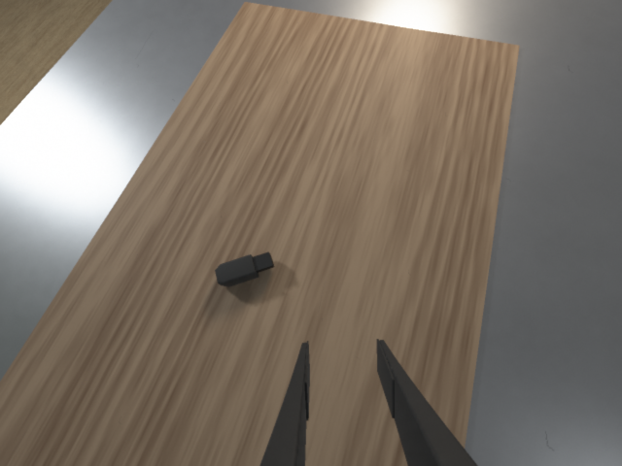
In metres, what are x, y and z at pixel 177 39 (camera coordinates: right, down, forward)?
(-0.184, -0.266, 0.418)

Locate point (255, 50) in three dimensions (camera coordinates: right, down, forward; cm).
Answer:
(-7.3, -23.7, 39.5)

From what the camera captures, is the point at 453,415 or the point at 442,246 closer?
the point at 453,415

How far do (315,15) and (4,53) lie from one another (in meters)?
1.884

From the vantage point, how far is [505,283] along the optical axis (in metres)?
0.266

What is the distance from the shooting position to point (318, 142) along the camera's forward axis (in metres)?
0.333

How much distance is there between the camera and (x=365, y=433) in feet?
0.748

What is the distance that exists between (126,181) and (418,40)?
389 millimetres

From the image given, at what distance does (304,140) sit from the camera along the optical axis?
0.335 metres

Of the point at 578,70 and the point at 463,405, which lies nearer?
the point at 463,405

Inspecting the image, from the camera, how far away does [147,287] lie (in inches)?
11.09

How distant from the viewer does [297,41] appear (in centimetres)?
39.7

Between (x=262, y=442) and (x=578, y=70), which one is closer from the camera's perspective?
(x=262, y=442)

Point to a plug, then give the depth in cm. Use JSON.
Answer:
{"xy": [243, 269], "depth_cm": 26.6}

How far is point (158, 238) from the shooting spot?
0.300 meters

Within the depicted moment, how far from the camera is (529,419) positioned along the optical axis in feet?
0.745

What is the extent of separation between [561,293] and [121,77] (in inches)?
21.40

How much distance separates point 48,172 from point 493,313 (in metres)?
0.480
